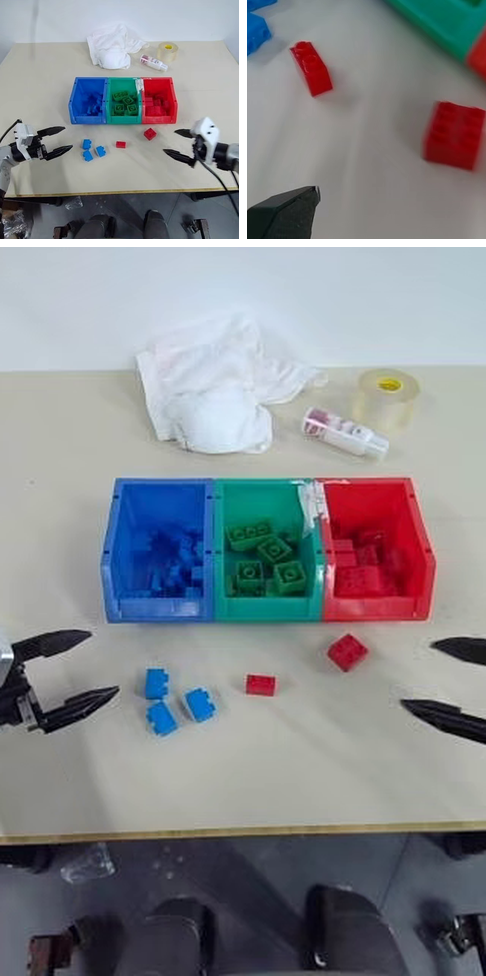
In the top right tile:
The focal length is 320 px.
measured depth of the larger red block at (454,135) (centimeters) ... 18.5
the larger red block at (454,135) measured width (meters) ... 0.032
